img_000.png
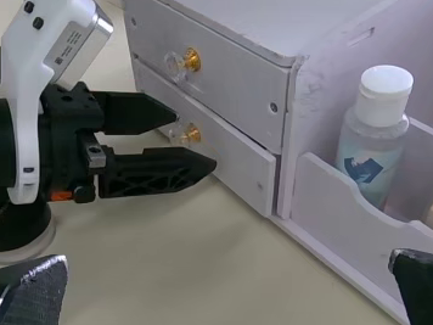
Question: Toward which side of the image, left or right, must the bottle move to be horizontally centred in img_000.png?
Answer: Left

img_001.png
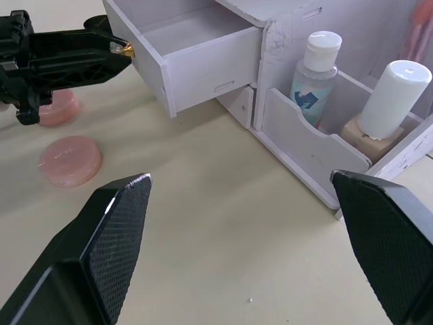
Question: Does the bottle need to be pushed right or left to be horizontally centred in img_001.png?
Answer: Left

